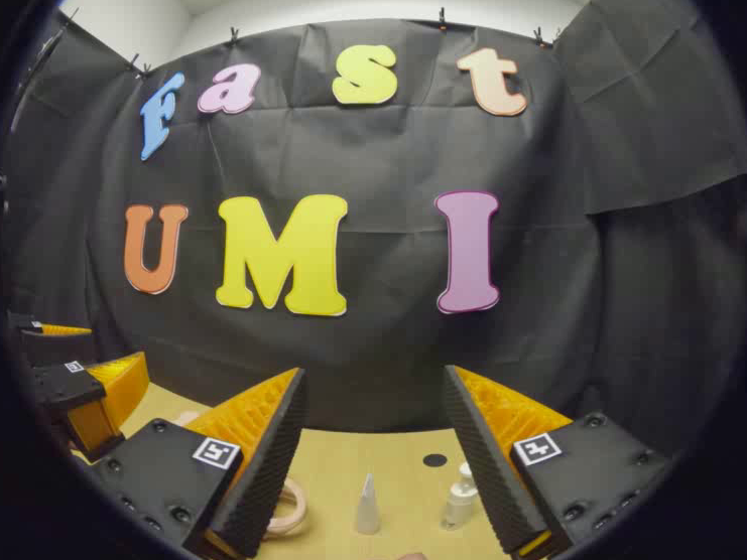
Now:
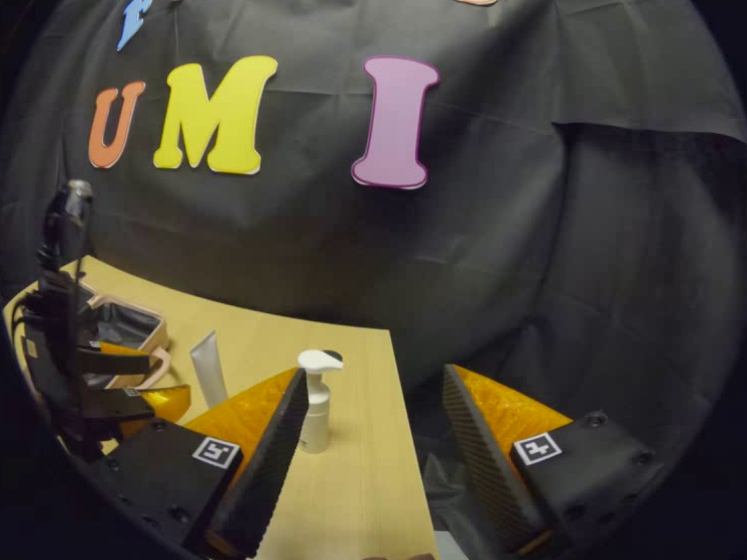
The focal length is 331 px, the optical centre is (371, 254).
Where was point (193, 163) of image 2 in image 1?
[267, 304]
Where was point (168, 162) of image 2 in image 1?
[236, 301]
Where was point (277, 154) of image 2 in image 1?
[362, 296]
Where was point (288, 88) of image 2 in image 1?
[362, 228]
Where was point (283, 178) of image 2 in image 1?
[371, 317]
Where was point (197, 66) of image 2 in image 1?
[253, 201]
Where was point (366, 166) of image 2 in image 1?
[449, 298]
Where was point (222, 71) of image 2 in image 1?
[285, 209]
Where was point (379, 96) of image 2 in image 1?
[453, 232]
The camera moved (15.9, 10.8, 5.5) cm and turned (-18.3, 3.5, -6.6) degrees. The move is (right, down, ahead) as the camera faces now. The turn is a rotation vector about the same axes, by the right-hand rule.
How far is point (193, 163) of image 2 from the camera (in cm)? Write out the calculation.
Same point in image 1: (267, 304)
Lens distortion: too large to triangulate
Estimated depth ≈ 70.3 cm
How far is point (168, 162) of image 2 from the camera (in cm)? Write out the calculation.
Same point in image 1: (236, 301)
Lens distortion: too large to triangulate
Estimated depth ≈ 69.5 cm
